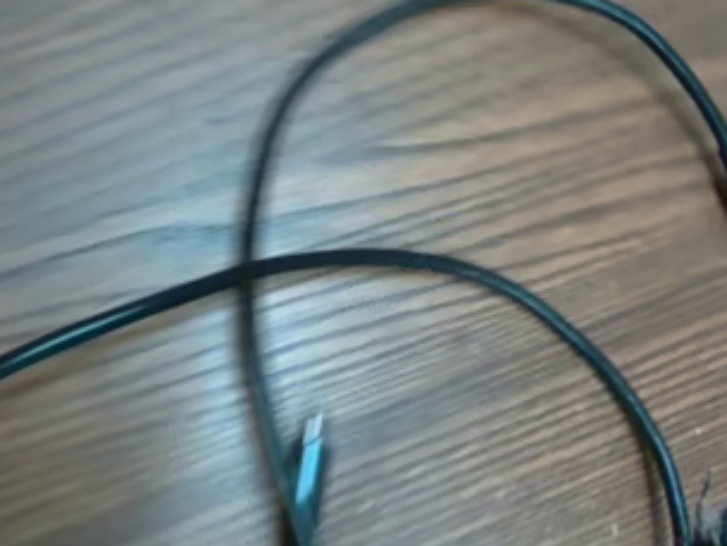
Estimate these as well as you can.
**Which is the closer of the two, the spot at [425, 160] or the spot at [89, 394]?**
The spot at [89, 394]

**Distance, the spot at [13, 540] to the spot at [425, 160]?**
~6.1in

**How far back from the lens is the spot at [382, 511]?**
~8.5in

**Nearer to camera: the spot at [13, 540], or the spot at [291, 265]?**
The spot at [13, 540]

